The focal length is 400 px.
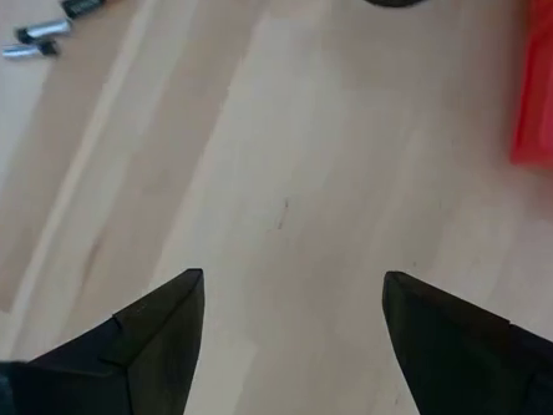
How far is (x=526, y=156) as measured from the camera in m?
0.28

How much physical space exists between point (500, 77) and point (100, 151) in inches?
12.12

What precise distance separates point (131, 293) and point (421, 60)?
282 mm

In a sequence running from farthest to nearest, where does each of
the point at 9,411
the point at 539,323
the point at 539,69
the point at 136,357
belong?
the point at 539,323, the point at 539,69, the point at 136,357, the point at 9,411

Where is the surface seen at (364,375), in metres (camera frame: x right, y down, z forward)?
(0.064, 0.123, 0.296)

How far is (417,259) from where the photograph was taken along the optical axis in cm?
30.3

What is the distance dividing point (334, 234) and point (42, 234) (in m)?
0.22

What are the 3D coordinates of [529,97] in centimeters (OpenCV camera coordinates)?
(17.0, -7.4, 28.6)

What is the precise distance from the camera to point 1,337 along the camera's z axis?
29.2cm

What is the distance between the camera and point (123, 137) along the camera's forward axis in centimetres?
30.6

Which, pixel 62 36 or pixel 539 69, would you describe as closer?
pixel 539 69

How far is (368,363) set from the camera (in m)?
0.30

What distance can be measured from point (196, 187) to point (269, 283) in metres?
0.09

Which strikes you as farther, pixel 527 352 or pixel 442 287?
pixel 442 287

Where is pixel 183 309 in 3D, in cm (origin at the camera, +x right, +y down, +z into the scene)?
(-2.0, 2.2, 8.5)

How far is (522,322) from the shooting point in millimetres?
301

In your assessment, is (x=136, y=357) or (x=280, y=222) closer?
(x=136, y=357)

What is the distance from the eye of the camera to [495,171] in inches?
12.18

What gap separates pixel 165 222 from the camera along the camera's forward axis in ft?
0.99

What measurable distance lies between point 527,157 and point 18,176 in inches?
14.67

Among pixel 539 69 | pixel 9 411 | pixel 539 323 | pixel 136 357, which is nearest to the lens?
pixel 9 411

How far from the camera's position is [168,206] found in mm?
303

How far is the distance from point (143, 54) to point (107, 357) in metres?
0.30
